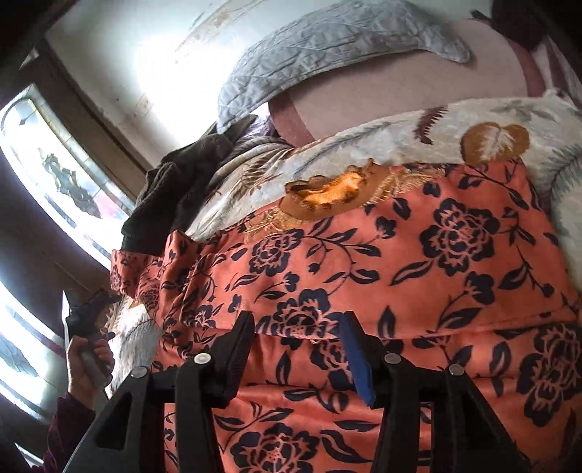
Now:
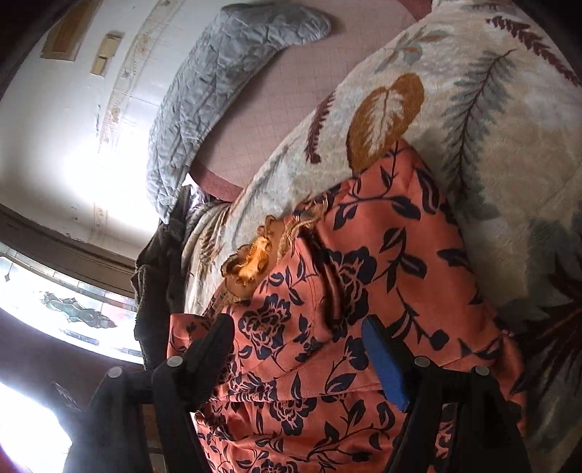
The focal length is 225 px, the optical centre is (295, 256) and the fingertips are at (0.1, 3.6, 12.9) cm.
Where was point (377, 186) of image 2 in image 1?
[500, 175]
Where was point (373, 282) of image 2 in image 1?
[497, 235]
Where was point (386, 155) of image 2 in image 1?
[509, 161]
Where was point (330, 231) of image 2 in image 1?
[454, 188]
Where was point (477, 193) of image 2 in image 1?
[558, 219]
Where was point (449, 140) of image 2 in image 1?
[543, 180]
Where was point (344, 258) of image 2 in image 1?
[468, 210]
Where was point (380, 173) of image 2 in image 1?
[503, 169]
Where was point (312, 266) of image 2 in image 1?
[427, 208]
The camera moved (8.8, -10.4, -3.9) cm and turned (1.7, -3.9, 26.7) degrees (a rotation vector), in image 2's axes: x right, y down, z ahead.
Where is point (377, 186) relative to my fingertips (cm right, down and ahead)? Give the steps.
Match in image 1: (500, 175)
Lens distortion: too large to triangulate
Depth by eye ~ 17.0 cm
Right of the camera ~ 6.8 cm
Down from the camera ~ -5.8 cm
Offset = (right, down, depth) - fingertips = (6.8, -5.8, 17.0) - (0.1, 3.6, 12.9) = (6.7, -9.4, 4.1) cm
Would closing now pinch that exact spot? no
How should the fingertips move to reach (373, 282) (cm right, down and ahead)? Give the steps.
Match in image 1: (497, 235)
Lens distortion: too large to triangulate
Depth by eye ~ 15.2 cm
Right of the camera ~ 5.5 cm
Down from the camera ~ 1.9 cm
Offset = (right, down, depth) - fingertips = (5.5, 1.9, 15.2) - (0.1, 3.6, 12.9) = (5.4, -1.7, 2.3) cm
Would closing now pinch that exact spot? no
